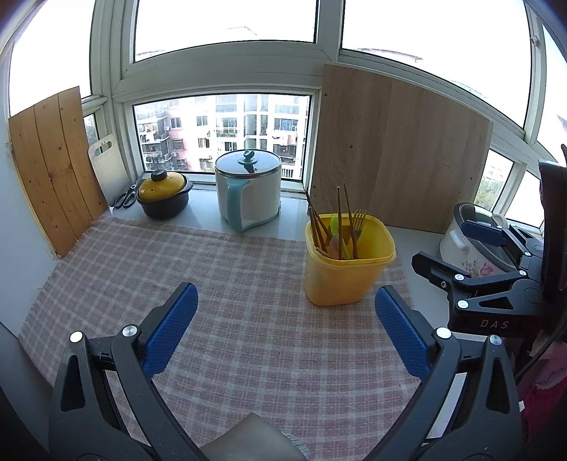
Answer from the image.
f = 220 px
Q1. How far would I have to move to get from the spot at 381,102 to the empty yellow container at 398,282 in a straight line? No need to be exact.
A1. empty yellow container not visible

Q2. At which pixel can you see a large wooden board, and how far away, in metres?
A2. 397,156, 0.50 m

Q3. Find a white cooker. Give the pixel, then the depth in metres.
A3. 468,248, 0.35 m

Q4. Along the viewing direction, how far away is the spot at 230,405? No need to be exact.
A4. 0.24 m

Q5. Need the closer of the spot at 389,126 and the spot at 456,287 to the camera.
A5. the spot at 456,287

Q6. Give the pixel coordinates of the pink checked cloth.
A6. 227,284

